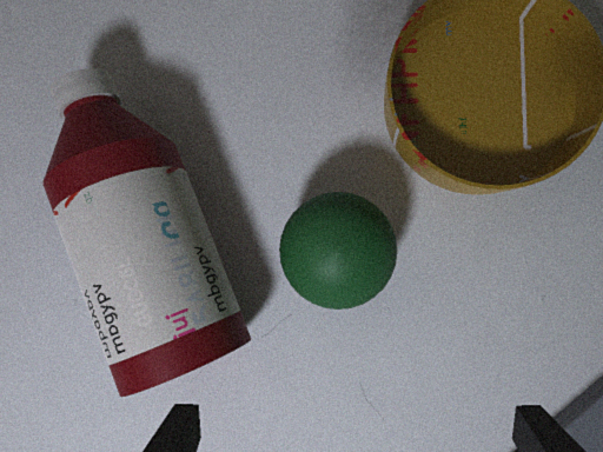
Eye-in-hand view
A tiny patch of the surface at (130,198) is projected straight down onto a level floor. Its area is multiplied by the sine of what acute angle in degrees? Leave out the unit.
67
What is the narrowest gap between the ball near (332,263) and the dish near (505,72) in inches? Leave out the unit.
1.2
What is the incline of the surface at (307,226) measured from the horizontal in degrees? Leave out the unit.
38
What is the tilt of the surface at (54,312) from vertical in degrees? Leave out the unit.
90
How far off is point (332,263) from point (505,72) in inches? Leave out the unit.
5.7
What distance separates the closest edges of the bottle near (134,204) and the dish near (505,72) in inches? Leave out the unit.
4.1
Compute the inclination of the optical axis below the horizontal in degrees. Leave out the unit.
85
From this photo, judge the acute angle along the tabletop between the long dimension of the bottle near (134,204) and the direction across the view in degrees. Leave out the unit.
68
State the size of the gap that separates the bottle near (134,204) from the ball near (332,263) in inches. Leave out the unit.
1.0
